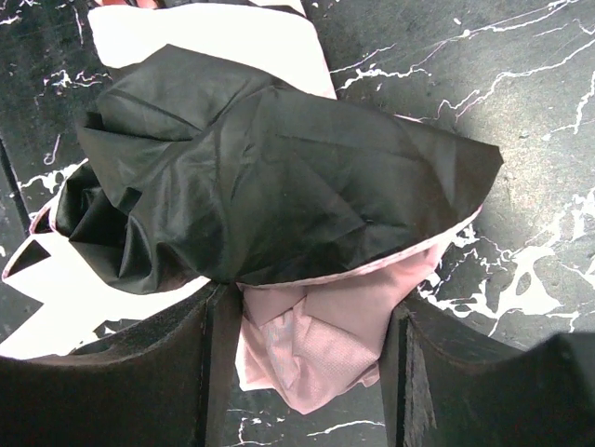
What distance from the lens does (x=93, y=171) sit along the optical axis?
0.454 ft

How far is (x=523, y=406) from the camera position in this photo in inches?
1.57

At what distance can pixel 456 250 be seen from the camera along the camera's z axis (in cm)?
15.7

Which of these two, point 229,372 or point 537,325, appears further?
point 537,325

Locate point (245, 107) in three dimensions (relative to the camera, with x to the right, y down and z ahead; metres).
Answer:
(-0.012, -0.028, 0.097)

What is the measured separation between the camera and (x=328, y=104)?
93mm

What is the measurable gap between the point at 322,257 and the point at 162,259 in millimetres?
45

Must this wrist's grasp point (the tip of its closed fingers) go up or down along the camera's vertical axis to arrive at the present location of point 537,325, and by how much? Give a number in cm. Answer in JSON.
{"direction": "down", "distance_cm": 2.1}

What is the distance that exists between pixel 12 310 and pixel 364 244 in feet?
0.84

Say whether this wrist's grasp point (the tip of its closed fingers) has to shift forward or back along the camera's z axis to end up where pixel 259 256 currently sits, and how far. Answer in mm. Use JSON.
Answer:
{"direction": "back", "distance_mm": 45}

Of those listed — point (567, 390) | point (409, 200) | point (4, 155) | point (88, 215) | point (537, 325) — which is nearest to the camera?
point (567, 390)

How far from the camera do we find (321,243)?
0.317 ft

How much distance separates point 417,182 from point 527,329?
4.07 inches

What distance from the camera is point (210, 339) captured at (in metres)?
0.10

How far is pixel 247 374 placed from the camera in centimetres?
14.1

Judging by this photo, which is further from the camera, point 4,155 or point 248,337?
point 4,155

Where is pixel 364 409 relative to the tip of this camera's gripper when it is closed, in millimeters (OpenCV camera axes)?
(27, 67, 35)

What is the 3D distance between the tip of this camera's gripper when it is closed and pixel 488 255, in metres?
0.07

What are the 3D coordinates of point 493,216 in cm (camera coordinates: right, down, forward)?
(7.6, -0.3, 15.0)

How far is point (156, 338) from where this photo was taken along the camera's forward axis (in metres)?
0.08

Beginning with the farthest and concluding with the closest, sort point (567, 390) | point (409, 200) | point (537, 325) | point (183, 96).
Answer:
point (537, 325) > point (183, 96) > point (409, 200) > point (567, 390)

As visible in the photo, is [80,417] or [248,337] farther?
[248,337]

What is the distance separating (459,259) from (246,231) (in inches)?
3.78

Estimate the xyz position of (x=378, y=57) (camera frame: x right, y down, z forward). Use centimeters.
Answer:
(3.2, -6.4, 15.5)

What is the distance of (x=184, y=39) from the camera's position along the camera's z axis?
0.386ft

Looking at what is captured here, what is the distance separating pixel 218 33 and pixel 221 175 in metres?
0.05

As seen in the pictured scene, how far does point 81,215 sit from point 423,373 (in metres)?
0.12
